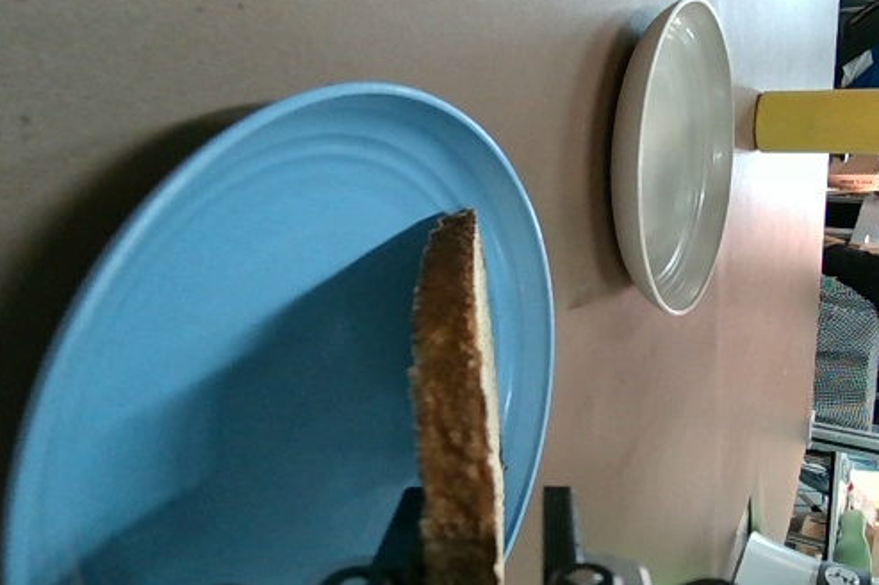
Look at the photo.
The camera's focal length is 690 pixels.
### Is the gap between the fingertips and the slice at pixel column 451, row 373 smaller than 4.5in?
Yep

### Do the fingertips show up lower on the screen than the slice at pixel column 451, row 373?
Yep

